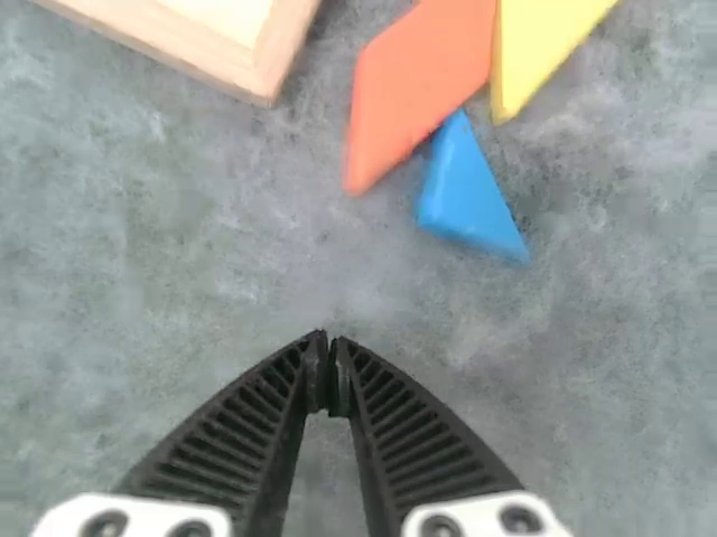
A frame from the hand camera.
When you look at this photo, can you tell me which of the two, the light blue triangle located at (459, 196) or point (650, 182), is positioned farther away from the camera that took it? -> It would be point (650, 182).
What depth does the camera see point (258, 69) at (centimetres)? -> Estimated at 12.0 centimetres.
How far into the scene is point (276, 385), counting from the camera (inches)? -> I'd estimate 4.3 inches.
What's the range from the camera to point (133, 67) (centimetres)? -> I'd estimate 11.9 centimetres.
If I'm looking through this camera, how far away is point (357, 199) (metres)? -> The depth is 0.133 metres.
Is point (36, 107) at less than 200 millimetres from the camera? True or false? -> True
